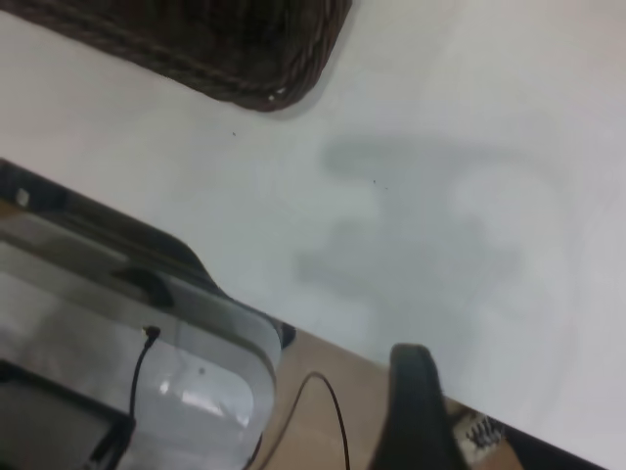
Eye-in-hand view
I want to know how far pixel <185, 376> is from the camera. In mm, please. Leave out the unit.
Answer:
775
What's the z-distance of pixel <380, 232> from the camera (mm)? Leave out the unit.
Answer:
437
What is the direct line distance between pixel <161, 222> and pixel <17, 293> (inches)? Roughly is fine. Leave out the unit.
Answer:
17
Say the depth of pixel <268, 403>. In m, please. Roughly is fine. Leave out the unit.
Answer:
0.81
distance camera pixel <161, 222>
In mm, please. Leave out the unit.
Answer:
437
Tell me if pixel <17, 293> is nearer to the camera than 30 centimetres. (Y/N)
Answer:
N
